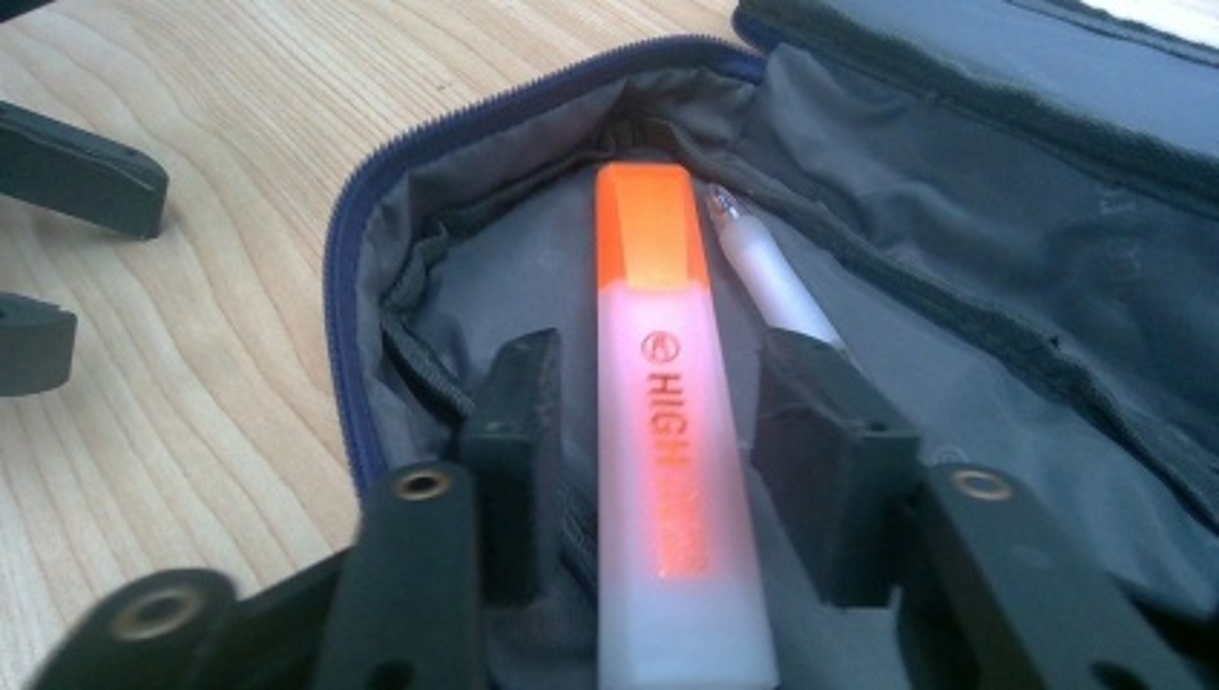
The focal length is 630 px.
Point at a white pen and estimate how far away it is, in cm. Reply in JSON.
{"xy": [769, 274], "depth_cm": 13.9}
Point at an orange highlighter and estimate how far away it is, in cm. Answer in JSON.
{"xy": [668, 432], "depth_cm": 9.4}
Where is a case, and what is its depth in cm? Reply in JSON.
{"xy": [1010, 217], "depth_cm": 13.4}
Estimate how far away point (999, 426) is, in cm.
12.4
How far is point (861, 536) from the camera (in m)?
0.07
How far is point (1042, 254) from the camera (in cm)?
13.2
